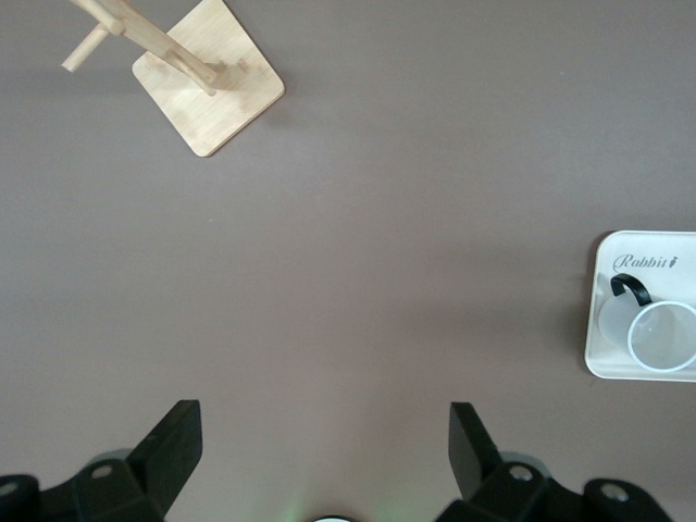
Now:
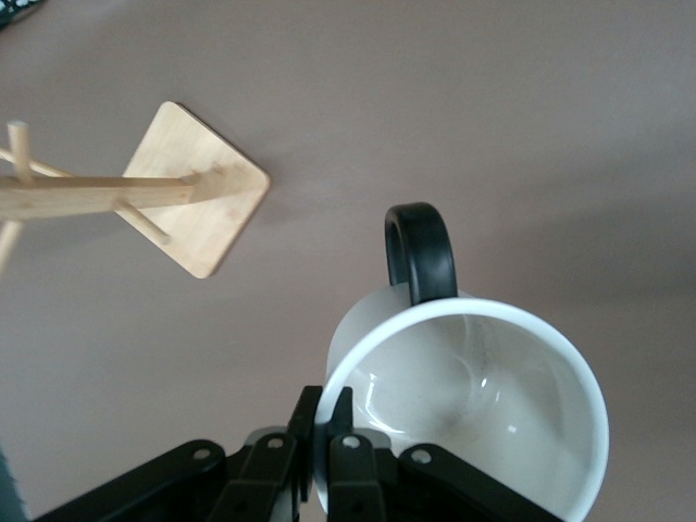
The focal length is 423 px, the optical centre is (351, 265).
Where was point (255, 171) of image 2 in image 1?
[274, 77]
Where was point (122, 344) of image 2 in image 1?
[102, 199]
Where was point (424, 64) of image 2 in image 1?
[431, 36]
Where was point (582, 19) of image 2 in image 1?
[547, 41]
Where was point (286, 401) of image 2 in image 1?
[244, 282]
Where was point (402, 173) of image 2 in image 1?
[393, 115]
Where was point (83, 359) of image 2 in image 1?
[56, 205]
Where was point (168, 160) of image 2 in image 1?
[199, 45]
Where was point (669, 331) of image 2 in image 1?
[548, 283]
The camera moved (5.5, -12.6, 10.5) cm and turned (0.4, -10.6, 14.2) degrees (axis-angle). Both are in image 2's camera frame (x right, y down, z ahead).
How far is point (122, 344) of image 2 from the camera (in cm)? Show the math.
Same point in image 1: (102, 199)
Lens distortion: small
Without the rotation = (102, 199) rotated by (-0.4, 10.6, -14.2) degrees = (190, 256)
Disparity in y = 256 - 344 = -88 px
Pixels from centre = 256 - 265 = -9 px
Depth = (focal length * move down - pixels from centre * move ahead) / disparity = (423 * (-12.6) - (-9) * 10.5) / (-88) = (-5329.8 - (-94.5)) / (-88) = -5235.3 / (-88) = 59.5 cm
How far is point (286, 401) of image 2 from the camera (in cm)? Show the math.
Same point in image 1: (244, 282)
Lens distortion: small
Without the rotation = (244, 282) rotated by (-0.4, 10.6, -14.2) degrees = (331, 300)
Disparity in y = 300 - 401 = -101 px
Pixels from centre = 300 - 265 = 35 px
Depth = (focal length * move down - pixels from centre * move ahead) / disparity = (423 * (-12.6) - 35 * 10.5) / (-101) = (-5329.8 - 367.5) / (-101) = -5697.3 / (-101) = 56.4 cm
